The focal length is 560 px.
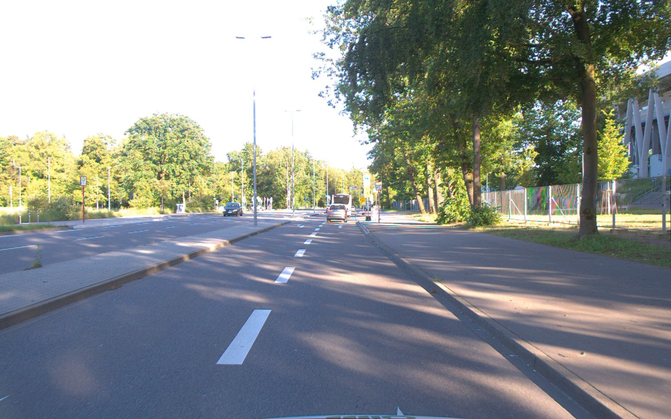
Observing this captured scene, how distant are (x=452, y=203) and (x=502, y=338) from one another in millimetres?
30155

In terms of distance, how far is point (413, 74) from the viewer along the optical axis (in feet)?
66.2

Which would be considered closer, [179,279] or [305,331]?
[305,331]

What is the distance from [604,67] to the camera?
19385 millimetres

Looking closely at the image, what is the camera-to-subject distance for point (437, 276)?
11439 mm

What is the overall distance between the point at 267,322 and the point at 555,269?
6.75m

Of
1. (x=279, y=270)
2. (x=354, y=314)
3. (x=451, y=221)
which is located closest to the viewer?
(x=354, y=314)

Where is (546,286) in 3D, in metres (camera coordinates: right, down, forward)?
(3.46, 1.29, 9.51)

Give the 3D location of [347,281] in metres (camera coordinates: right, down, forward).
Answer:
(0.13, 1.46, 11.36)

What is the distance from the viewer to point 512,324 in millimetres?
6850

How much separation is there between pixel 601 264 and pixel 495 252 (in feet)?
12.6

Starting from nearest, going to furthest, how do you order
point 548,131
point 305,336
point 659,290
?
point 305,336 < point 659,290 < point 548,131

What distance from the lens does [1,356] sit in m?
5.64

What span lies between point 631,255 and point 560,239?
14.5 ft

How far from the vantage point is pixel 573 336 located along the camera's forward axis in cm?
610

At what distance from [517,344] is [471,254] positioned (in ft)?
30.7

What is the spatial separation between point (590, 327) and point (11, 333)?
675 cm

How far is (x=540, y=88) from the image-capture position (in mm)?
17538

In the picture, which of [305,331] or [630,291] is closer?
[305,331]

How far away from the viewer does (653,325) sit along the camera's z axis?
21.2 feet

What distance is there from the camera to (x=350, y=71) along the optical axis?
15892 millimetres

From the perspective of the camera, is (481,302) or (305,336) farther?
(481,302)

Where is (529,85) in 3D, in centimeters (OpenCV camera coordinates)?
(619, -378, 1851)
